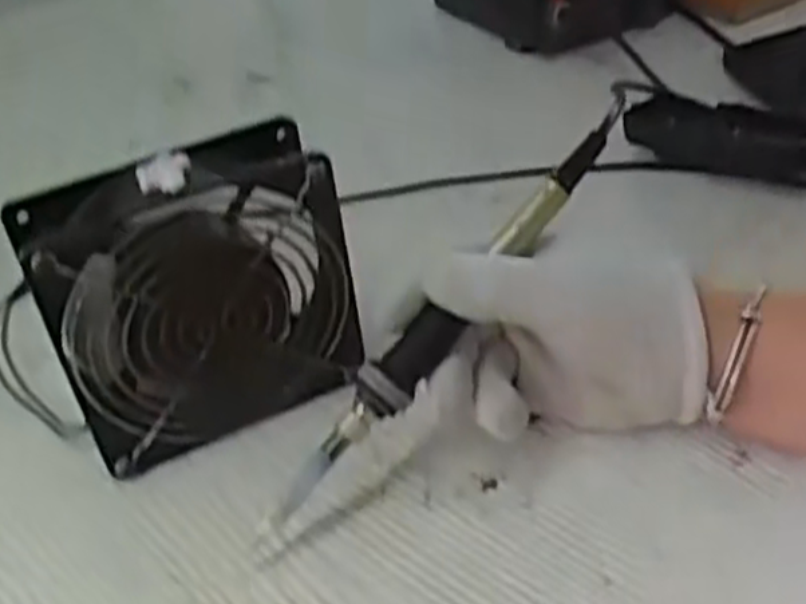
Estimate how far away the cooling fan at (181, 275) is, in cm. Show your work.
Opposite edges: (21, 289), (334, 182)
True size: about 13.4 cm
Size in pixels = sqrt((334 - 21)^2 + (289 - 182)^2) = 331 px
Focal length: about 1030 px
Depth = focal length * true size / size in pixels = 1030 * 13.4 / 331 = 41.7 cm
